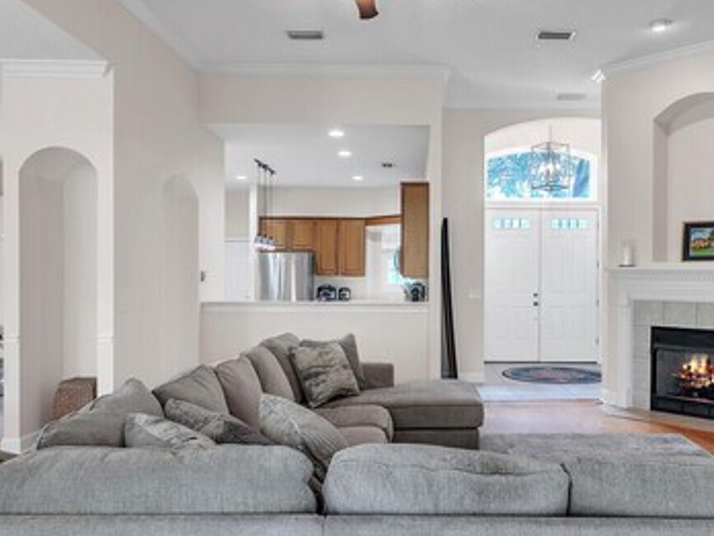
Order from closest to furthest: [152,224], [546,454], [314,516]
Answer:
[314,516]
[546,454]
[152,224]

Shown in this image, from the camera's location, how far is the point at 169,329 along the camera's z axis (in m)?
5.85

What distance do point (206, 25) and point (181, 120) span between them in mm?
924

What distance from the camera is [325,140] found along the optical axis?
6.60 meters

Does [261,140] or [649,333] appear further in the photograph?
[261,140]

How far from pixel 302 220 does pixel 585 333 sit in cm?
454

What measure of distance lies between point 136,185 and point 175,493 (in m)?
3.62

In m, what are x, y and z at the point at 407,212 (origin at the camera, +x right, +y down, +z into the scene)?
(0.52, -0.55, 6.21)

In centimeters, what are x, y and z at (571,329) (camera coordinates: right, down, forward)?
(300, 86, 843)

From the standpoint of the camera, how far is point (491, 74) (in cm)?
601

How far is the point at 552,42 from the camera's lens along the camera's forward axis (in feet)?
16.7

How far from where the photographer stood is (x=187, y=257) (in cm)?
623

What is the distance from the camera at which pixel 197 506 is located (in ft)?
5.23

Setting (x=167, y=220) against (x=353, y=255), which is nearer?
(x=167, y=220)

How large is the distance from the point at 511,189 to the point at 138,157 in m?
5.56

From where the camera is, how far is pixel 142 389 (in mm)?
2452

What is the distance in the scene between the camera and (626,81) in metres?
5.55

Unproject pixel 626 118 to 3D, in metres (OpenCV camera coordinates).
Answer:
(2.48, -1.37, 5.54)

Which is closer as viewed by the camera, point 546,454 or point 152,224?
point 546,454

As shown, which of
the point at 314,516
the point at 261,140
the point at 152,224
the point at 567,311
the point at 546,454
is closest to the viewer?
the point at 314,516

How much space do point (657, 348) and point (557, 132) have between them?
4.30 meters

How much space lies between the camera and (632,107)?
18.1 ft

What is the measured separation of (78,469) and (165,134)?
4.09 m
